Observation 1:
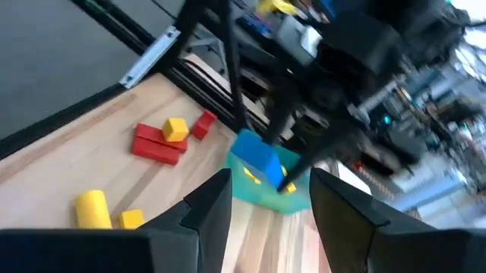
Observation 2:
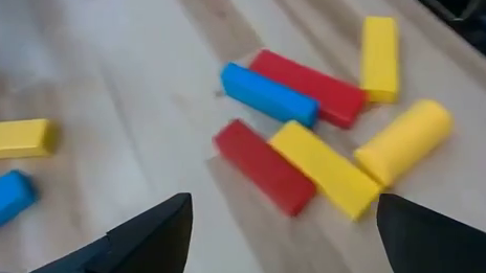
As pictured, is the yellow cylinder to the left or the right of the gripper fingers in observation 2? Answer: Right.
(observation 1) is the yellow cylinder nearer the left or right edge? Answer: Left.
